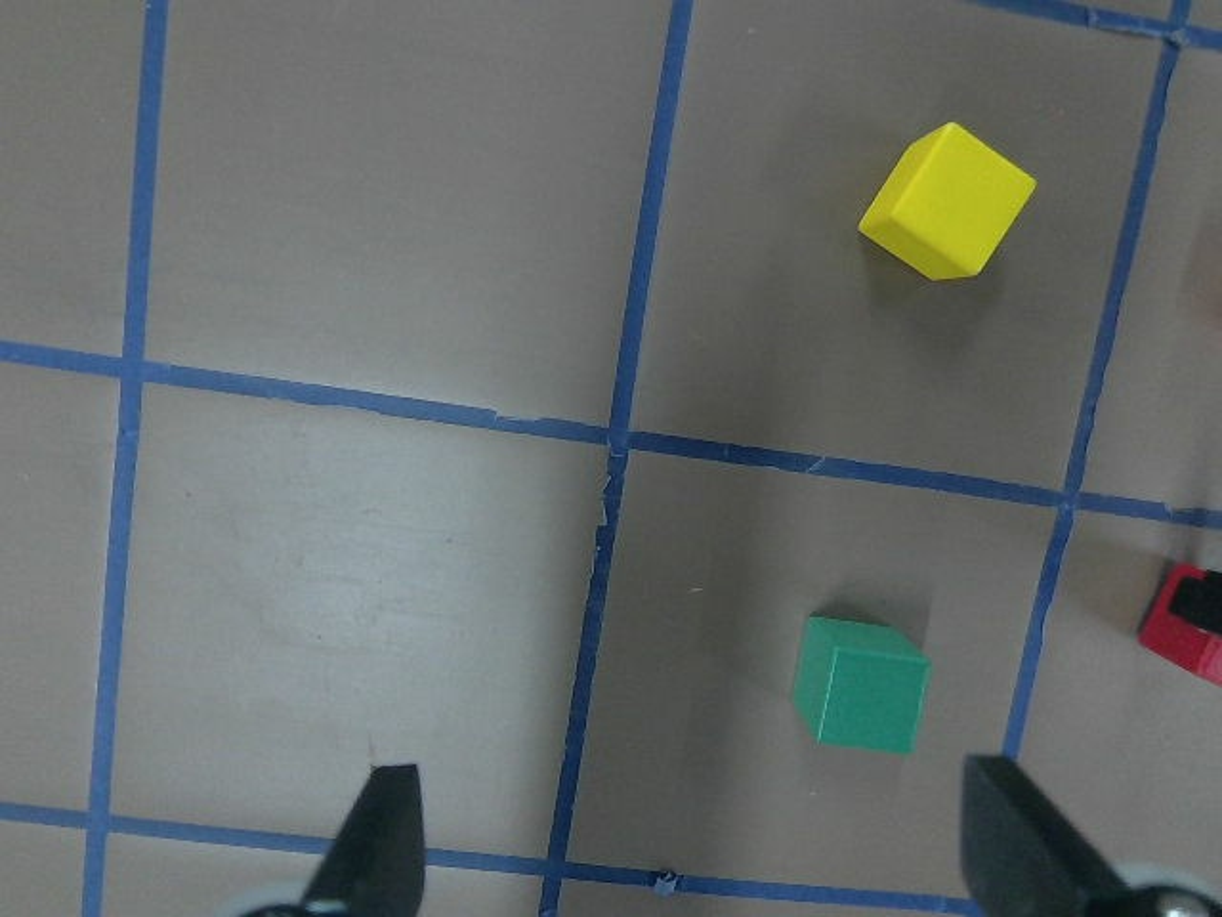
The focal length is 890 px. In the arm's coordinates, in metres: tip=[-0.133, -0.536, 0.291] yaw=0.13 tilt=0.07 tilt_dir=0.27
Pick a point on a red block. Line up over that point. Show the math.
Red block: pixel (1180, 629)
Where the gripper would land: (603, 515)
Error right in the picture ≈ 0.296 m
Error up in the picture ≈ -0.065 m
Picture right, in the arm's axes = (cos(yaw), sin(yaw)) = (cos(0.13), sin(0.13)) = (0.992, 0.130)
Picture up, in the arm's axes = (-sin(yaw), cos(yaw)) = (-0.130, 0.992)
Move = error right × picture right + error up × picture up = 0.296 × (0.992, 0.130) + (-0.065) × (-0.130, 0.992) = (0.302, -0.026) m
Target = tip + move = (-0.133, -0.536) + (0.302, -0.026) = (0.169, -0.562) m
Distance to move = √(0.302² + (-0.026)²) = 0.303 m
Lined up already (within 0.02 m)? 0.303 ≥ 0.02, so no
